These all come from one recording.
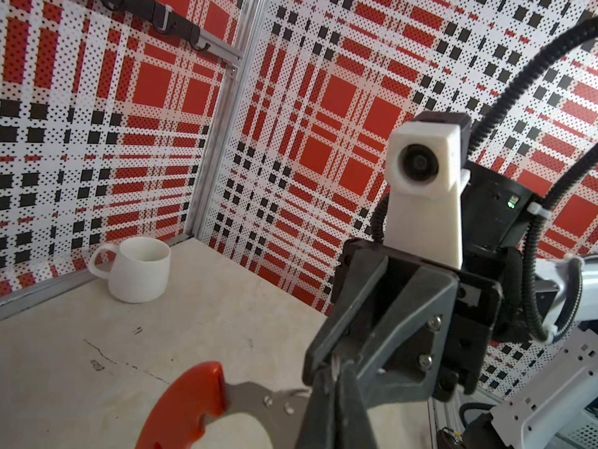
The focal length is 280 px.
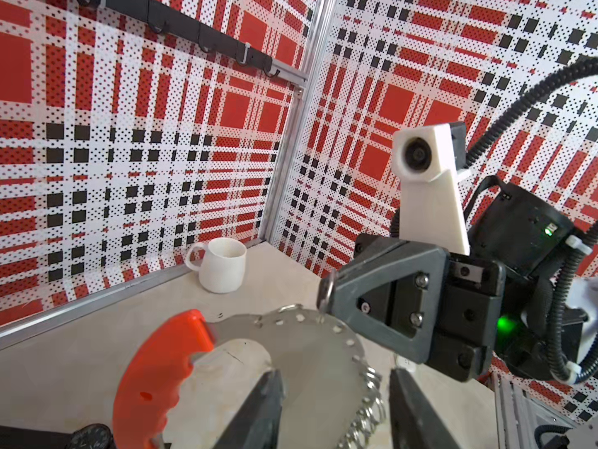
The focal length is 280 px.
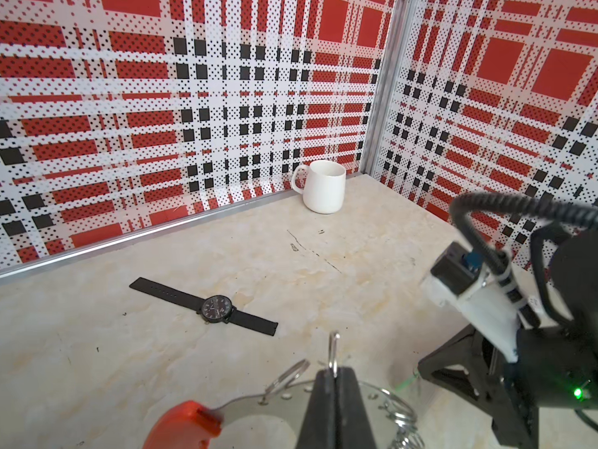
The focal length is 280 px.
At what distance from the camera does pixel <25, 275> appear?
43.8 cm
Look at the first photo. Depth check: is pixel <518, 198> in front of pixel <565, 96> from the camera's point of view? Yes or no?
yes
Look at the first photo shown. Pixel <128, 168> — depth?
61.6 cm
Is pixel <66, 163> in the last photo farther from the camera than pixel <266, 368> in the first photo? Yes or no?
no
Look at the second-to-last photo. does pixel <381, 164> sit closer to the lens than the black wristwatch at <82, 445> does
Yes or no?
no
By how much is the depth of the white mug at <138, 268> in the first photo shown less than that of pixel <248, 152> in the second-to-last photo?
22.2 cm
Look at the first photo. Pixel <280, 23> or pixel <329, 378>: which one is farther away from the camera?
pixel <280, 23>
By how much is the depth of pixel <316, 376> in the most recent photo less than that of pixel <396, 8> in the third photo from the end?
48.7 cm
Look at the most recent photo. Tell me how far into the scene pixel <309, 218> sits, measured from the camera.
61.1 cm
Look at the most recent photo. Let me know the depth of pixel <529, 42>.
48.7 cm
